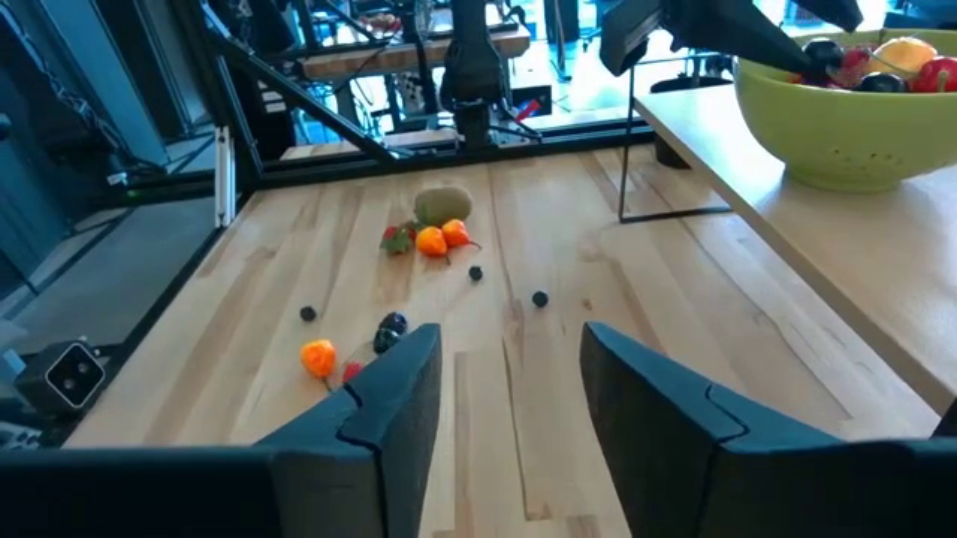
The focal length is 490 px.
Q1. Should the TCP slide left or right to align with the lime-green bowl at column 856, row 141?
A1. Hmm, right.

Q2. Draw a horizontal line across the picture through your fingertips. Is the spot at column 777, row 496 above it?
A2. No.

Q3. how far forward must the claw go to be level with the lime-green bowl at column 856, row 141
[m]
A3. Estimated 0.159 meters.

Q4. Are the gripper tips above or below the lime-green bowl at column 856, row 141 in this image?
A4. The gripper tips appear below the lime-green bowl at column 856, row 141 in the image.

